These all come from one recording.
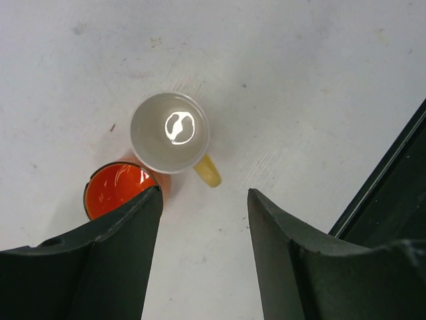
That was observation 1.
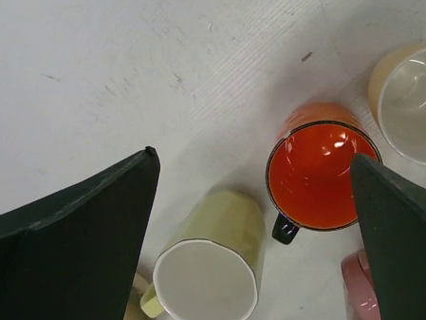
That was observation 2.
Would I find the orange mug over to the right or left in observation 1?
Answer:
Left.
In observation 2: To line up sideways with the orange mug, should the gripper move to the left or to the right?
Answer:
Right.
